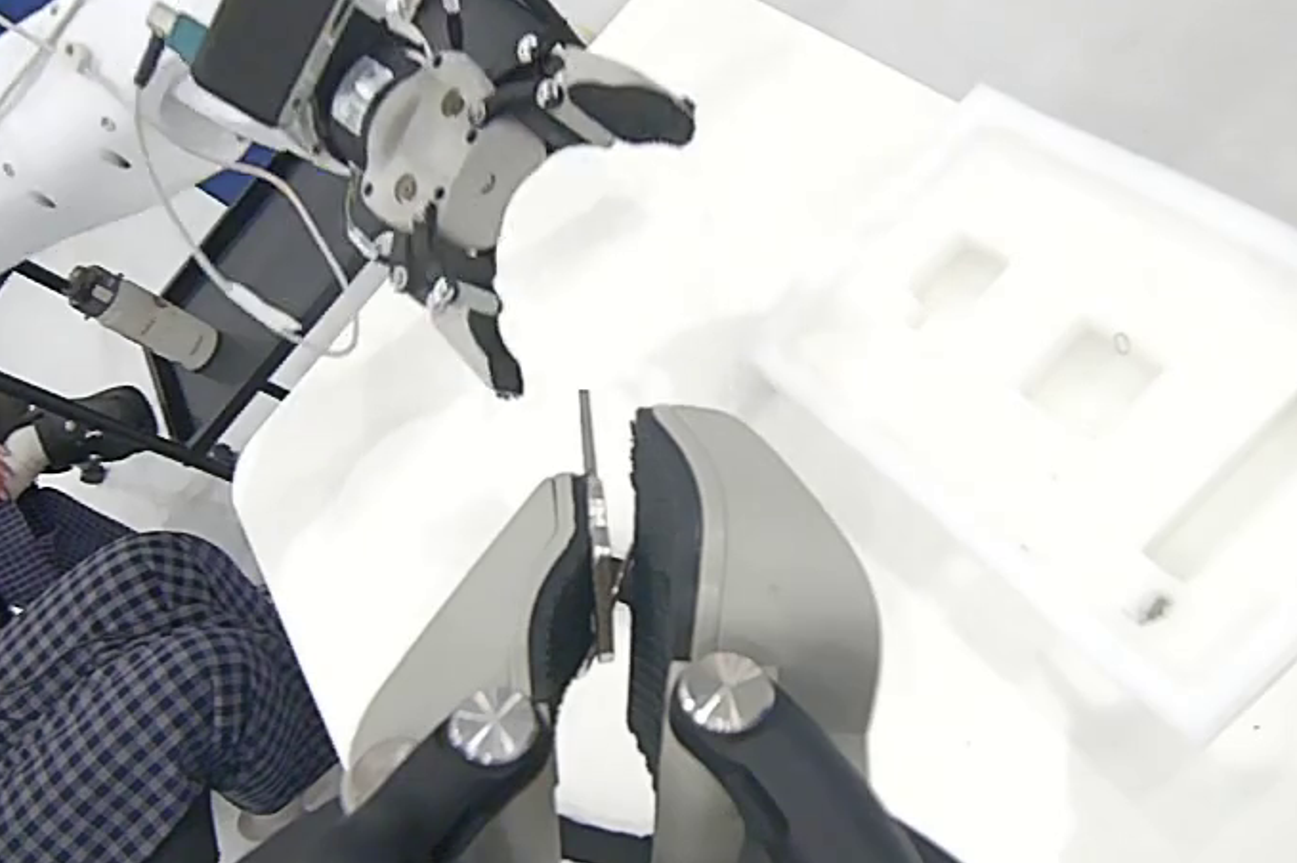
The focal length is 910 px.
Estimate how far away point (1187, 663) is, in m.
0.369
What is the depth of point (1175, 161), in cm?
110.8
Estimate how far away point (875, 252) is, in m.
0.512
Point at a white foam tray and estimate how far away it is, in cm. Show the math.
Position in the image: (1181, 417)
Edge pixels: (980, 556), (1277, 222)
Span in the image = √((1277 - 980)² + (556 - 222)²) = 447 px
True span ≈ 20.6 cm
Distance = focal length × true span / span in the image = 910 × 20.6 / 447 = 41.9 cm
